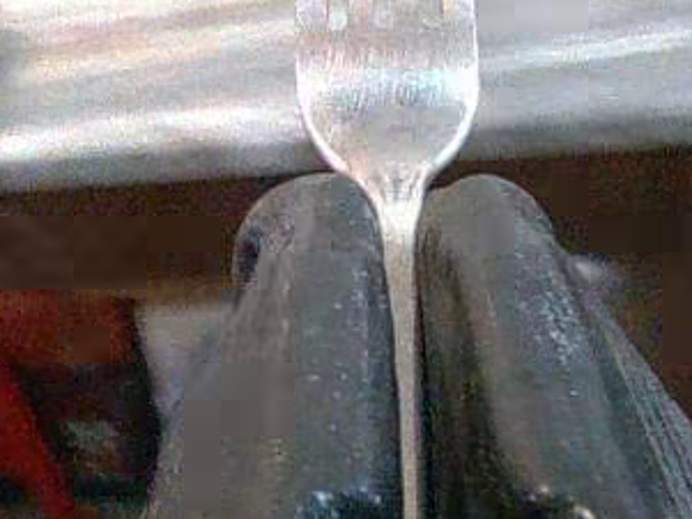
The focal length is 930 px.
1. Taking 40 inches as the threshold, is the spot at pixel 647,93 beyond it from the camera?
no
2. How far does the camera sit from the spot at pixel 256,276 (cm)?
8.1 centimetres
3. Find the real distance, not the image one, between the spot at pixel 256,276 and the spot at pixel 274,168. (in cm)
33.1 centimetres
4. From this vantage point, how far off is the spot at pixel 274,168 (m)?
0.408 metres
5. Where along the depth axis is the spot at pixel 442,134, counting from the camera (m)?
0.115 metres
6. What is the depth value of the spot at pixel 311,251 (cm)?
8.0 centimetres
